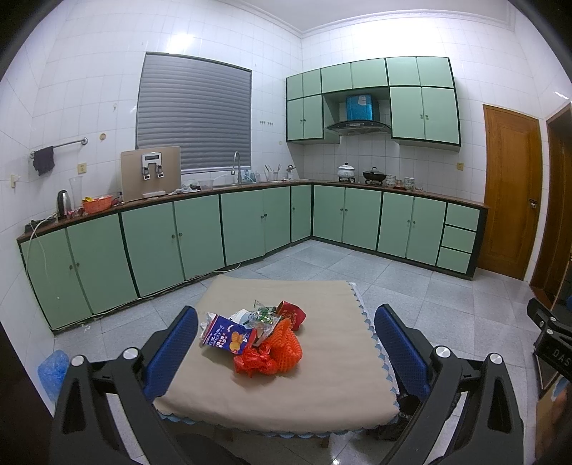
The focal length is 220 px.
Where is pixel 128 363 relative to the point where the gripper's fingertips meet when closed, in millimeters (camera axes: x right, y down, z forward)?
(-63, 14, -70)

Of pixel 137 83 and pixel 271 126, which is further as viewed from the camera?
pixel 271 126

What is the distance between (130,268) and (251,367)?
55.99 inches

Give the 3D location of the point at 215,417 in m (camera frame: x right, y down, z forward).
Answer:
(-0.144, 0.354, 0.320)

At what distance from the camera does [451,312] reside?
125.6 centimetres

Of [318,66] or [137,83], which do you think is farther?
[318,66]

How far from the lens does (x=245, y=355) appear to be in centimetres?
40.6

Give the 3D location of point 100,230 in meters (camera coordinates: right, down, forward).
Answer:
(-1.264, -0.082, 1.085)

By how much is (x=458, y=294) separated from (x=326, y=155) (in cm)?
252.4

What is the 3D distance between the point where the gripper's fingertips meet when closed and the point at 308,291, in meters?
0.664

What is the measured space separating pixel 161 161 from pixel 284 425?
1878mm

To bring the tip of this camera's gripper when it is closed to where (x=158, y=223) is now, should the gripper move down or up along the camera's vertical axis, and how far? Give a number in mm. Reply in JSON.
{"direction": "up", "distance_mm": 176}

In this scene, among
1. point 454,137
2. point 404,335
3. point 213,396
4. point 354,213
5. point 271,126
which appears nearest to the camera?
point 404,335

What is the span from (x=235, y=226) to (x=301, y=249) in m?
0.916

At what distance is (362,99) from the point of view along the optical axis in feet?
7.051

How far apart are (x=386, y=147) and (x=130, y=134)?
2.877m

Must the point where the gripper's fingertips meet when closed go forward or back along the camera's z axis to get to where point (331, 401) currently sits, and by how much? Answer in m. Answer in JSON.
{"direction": "forward", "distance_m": 0.222}

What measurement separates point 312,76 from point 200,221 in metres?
2.420

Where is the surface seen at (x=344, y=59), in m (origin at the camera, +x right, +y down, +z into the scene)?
(0.860, -2.719, 2.300)

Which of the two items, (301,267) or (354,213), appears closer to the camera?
(301,267)

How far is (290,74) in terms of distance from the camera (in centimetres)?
263.3

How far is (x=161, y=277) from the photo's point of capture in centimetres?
152.8

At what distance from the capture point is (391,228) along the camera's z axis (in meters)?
2.167

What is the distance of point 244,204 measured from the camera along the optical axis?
2.003m

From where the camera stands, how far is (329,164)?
3.019 m

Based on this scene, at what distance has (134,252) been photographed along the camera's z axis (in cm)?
132.3

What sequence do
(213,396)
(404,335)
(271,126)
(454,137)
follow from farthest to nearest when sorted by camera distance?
(271,126) → (454,137) → (213,396) → (404,335)
